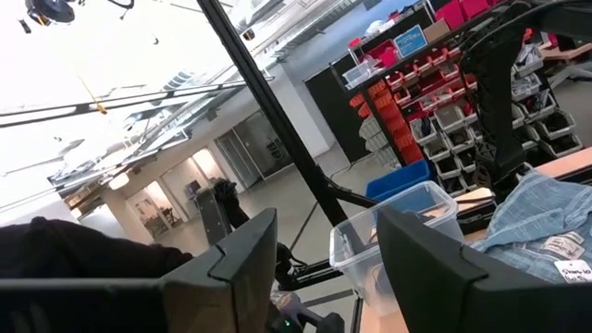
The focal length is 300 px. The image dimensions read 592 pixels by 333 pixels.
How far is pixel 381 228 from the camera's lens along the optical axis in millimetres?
102

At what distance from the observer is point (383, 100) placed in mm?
2689

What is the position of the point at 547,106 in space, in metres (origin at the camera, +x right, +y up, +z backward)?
(1.631, 0.399, -1.924)

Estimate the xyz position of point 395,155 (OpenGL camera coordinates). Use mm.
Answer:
(943, 116, -2854)

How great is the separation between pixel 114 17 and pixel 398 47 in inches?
109.33

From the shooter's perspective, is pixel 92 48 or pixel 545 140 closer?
pixel 545 140

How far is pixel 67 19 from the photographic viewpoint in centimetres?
236.3

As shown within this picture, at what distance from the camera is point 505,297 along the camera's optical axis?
49 mm

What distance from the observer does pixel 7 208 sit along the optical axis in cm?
414.7

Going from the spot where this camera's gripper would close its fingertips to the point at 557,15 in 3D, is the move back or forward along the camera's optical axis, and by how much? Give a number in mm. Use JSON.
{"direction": "forward", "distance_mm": 248}

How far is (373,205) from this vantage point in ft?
2.318

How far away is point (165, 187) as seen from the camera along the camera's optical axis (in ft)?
17.055

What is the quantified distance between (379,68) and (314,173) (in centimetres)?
222.5

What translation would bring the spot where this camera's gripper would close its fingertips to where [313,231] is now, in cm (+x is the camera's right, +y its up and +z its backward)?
(18.8, -75.6, -352.4)

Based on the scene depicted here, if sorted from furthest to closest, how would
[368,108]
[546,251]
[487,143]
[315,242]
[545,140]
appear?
[315,242]
[368,108]
[545,140]
[487,143]
[546,251]

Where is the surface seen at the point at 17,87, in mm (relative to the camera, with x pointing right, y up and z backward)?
(-2742, 790, -2899)

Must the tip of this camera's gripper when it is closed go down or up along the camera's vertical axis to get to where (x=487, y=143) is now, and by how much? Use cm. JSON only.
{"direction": "up", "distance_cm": 6.6}

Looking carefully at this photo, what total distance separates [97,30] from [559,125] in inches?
158.72

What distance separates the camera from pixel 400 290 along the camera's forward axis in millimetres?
87

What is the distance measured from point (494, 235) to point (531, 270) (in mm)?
85

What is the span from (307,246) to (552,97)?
2.485 metres

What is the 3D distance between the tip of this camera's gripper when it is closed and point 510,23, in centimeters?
45.1

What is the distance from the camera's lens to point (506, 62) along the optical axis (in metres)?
0.460

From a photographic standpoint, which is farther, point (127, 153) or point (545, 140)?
point (127, 153)

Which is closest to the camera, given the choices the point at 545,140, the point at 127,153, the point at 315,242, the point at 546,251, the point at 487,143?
the point at 546,251

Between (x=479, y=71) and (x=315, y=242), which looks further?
(x=315, y=242)

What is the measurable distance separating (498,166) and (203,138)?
533.5cm
